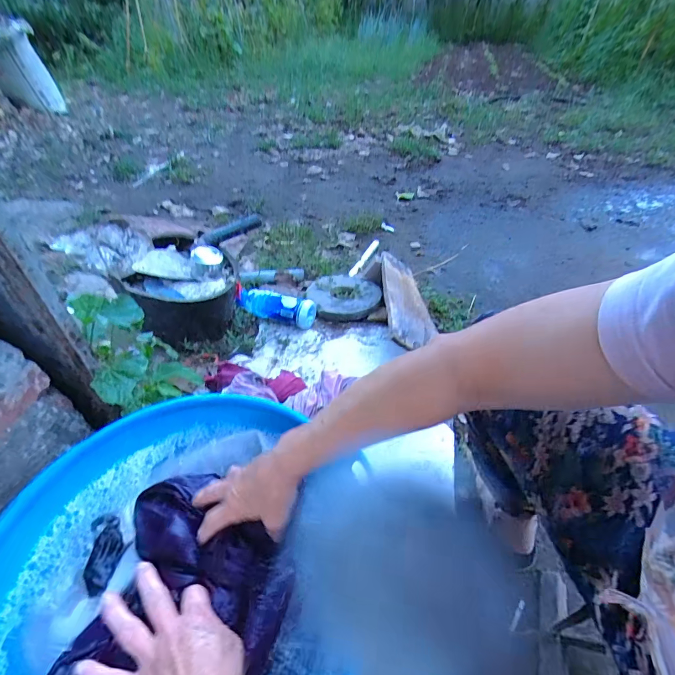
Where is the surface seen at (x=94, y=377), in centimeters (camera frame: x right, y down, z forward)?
(-32.9, 5.5, 49.5)

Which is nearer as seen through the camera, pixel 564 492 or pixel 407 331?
pixel 564 492

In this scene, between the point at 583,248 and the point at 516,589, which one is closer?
the point at 516,589

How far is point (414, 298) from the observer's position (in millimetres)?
957

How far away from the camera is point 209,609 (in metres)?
0.337

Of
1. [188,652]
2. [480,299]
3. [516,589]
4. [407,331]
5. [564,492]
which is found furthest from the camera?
[480,299]

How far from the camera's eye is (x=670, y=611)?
0.182 meters

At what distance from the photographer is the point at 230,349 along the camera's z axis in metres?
0.875

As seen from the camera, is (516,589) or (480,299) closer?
(516,589)

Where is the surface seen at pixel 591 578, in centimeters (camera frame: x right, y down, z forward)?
(24.5, 23.3, 35.2)

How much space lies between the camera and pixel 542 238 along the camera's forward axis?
4.567ft

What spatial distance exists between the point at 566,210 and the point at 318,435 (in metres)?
1.759

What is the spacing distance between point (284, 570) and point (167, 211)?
1.637 m

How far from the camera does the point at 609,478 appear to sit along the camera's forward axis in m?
0.346

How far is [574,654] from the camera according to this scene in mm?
507

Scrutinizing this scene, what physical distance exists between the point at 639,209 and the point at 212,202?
1935 millimetres

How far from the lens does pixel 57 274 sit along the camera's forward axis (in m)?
1.139

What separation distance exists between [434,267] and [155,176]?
1.574 meters

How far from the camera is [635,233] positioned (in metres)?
1.461

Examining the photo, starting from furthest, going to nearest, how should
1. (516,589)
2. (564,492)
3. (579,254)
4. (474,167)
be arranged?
(474,167) → (579,254) → (516,589) → (564,492)

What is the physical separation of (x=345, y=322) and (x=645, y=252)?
119.2cm

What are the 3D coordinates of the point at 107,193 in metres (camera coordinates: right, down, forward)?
(-1.133, -0.710, 1.802)

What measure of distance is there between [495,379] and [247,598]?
1.037 feet
